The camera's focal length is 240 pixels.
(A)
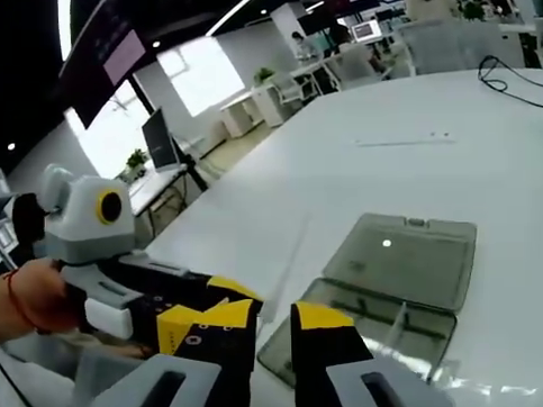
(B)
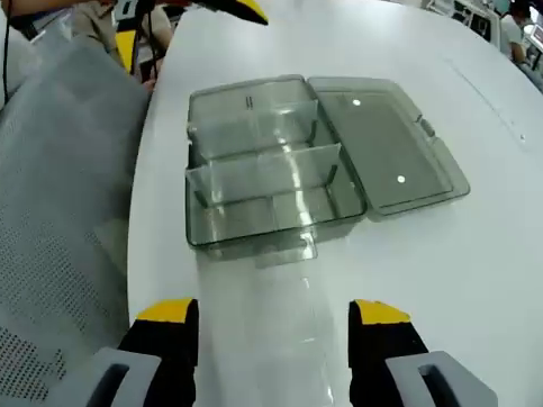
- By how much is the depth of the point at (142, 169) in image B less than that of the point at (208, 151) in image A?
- 475.8cm.
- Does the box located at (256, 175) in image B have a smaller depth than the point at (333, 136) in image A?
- Yes.
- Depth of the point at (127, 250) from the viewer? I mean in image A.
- 17.6cm.
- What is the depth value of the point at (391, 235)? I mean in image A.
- 27.0cm.
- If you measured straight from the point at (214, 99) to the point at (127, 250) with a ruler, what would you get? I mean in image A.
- 543.0cm.
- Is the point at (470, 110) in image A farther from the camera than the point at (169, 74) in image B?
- Yes.
